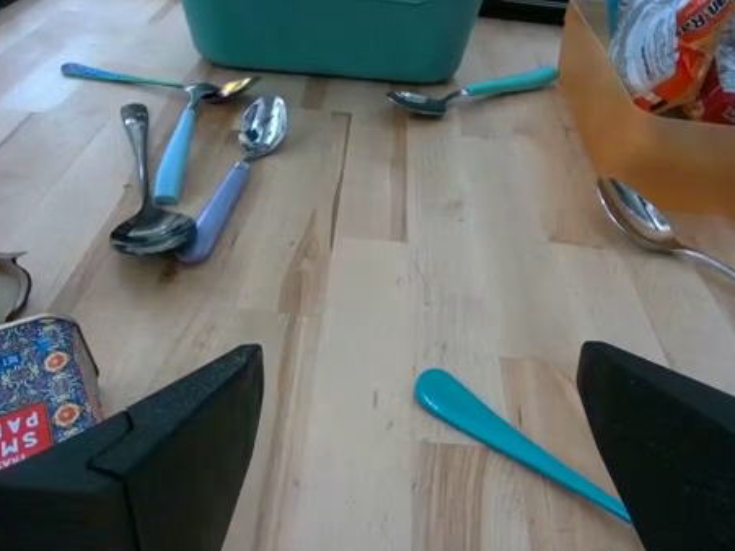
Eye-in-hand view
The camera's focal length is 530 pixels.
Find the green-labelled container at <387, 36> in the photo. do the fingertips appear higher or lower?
lower

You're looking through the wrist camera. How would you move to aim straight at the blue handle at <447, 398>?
right: 2.2 cm, then down: 7.7 cm

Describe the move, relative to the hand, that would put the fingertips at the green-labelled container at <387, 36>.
left: 0.2 cm, then up: 9.1 cm, then forward: 38.0 cm

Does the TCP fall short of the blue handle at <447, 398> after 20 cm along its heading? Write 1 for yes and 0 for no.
0

